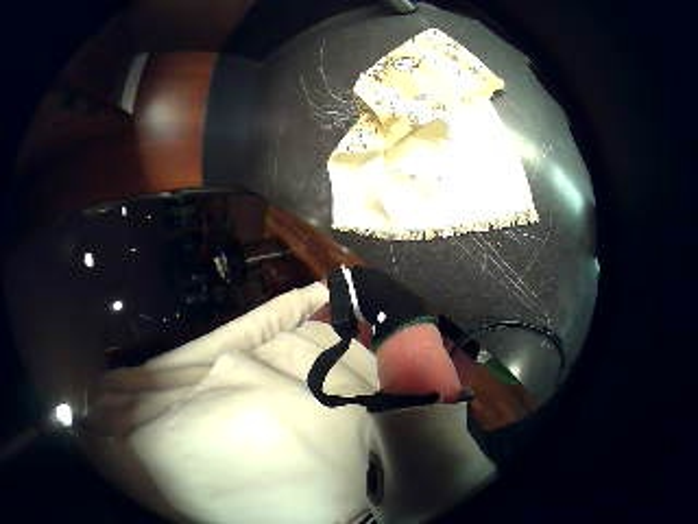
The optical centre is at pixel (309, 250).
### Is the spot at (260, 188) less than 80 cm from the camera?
yes

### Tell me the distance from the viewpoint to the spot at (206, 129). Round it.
Looks like 52 cm.

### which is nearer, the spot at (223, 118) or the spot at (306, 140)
Should be the spot at (306, 140).

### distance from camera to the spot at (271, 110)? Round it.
Somewhere near 46 cm.

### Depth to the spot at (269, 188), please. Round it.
Looks like 55 cm.

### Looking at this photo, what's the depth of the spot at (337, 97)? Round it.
Looks like 27 cm.

